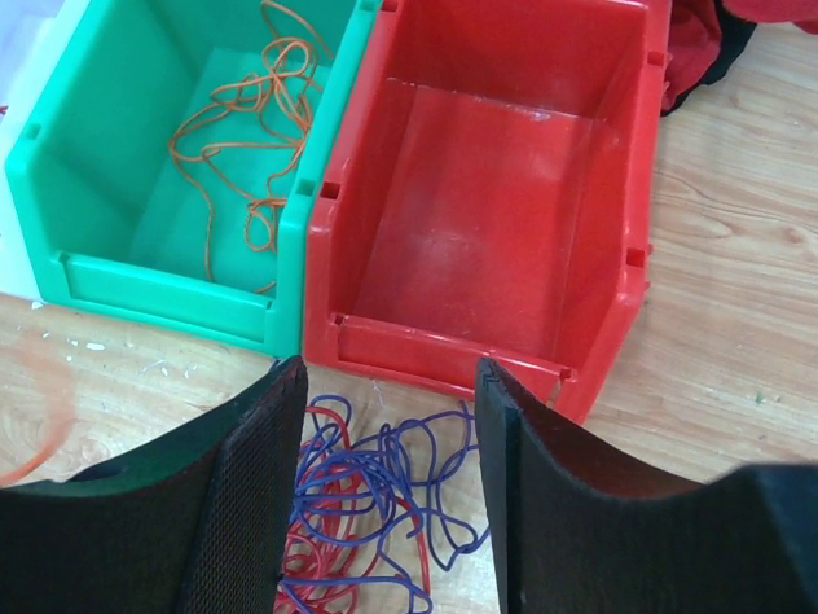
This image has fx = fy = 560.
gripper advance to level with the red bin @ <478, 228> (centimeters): 13
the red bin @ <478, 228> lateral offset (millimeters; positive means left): -38
